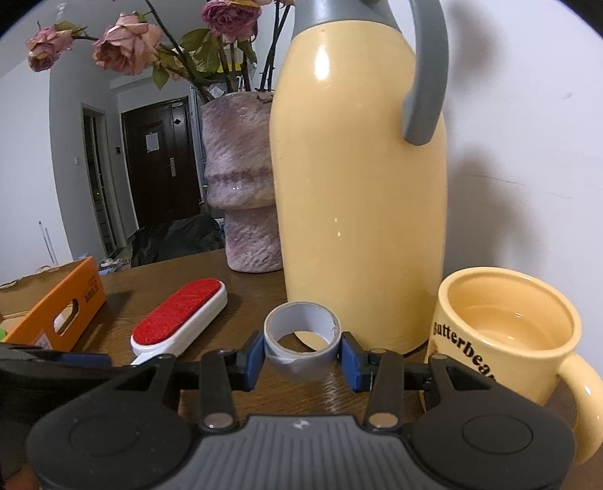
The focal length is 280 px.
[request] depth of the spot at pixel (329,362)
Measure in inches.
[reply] 5.1 inches, roughly.
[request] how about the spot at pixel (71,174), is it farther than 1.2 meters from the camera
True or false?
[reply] true
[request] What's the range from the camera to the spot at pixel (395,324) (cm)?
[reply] About 19.6 centimeters from the camera.
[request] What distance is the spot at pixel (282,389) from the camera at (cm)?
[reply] I'd estimate 19.3 centimeters.
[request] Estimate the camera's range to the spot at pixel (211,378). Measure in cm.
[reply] 7.6 centimeters from the camera.
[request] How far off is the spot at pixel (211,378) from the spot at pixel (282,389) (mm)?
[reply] Roughly 130 millimeters.
